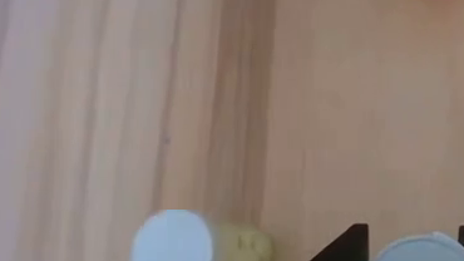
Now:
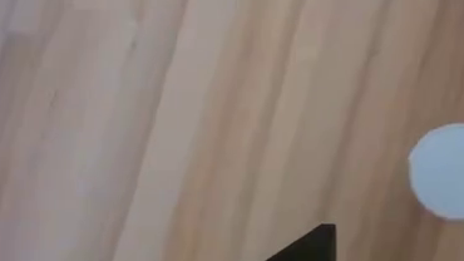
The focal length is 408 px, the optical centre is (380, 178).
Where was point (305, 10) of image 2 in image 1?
[104, 114]
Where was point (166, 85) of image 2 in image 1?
out of view
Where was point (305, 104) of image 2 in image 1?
[116, 202]
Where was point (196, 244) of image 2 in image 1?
out of view
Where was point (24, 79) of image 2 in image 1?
out of view
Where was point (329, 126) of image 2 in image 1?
[140, 217]
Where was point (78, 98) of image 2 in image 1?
out of view
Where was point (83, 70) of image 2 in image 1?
out of view
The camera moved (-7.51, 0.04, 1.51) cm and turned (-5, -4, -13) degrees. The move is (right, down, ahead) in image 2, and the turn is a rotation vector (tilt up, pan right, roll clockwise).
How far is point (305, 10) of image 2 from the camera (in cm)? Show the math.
In image 1: (104, 114)
Lens distortion: small
Without the rotation = (104, 114) rotated by (5, 4, 13) degrees = (162, 24)
Shift in x = 162 - 305 = -143 px
Pixels from centre = 162 - 380 = -218 px
Depth = (focal length * move right - pixels from centre * move ahead) / shift = (408 * (-7.51) - (-218) * 1.51) / (-143) = (-3064.08 - (-329.18)) / (-143) = -2734.9 / (-143) = 19.1 cm
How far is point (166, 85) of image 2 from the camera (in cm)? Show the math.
In image 1: out of view, so can't triangulate
Depth by eye ~ 19.2 cm
